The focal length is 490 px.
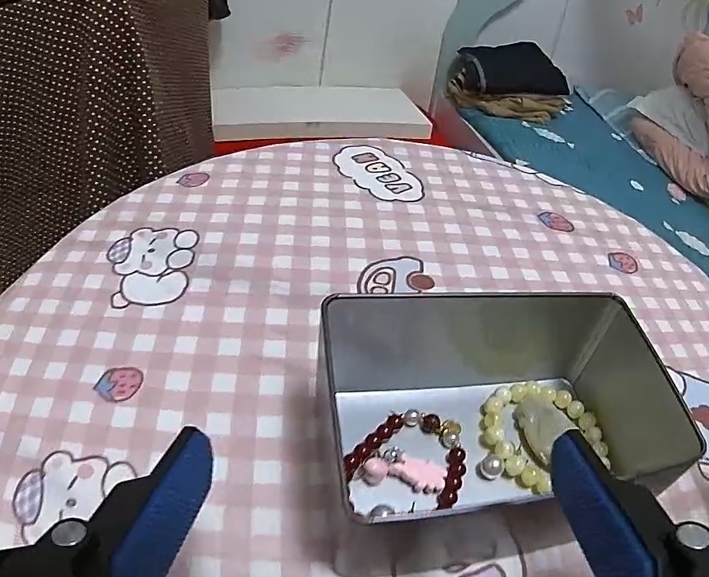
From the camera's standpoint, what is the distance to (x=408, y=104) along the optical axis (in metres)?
1.408

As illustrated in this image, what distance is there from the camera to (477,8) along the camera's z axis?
1336 mm

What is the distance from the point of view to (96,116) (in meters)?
0.630

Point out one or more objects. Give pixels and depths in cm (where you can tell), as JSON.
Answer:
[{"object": "pink charm", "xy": [409, 473], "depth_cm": 20.4}, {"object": "dark red bead bracelet", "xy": [453, 475]}, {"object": "pink checked tablecloth", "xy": [236, 348], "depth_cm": 25.7}, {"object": "brown dotted cloth", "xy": [61, 108], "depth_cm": 61.5}, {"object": "open metal tin", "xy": [461, 340], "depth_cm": 22.0}, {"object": "yellow bead bracelet", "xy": [508, 427]}]

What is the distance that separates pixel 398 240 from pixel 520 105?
1.161 metres

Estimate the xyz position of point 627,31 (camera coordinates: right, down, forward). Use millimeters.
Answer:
(995, -968, 1435)

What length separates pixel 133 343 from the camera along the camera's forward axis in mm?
250

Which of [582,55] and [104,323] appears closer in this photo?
[104,323]

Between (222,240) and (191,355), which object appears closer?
(191,355)

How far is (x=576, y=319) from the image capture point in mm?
219

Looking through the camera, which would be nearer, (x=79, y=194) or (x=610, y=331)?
(x=610, y=331)

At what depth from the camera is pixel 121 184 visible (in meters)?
0.720

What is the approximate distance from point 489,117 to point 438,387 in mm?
1236

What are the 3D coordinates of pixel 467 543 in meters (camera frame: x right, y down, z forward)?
(0.039, 0.089, 0.152)

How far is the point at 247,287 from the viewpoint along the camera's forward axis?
29.2cm

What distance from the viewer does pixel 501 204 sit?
395mm

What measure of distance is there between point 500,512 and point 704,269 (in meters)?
1.058

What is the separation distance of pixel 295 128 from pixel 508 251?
3.366 feet
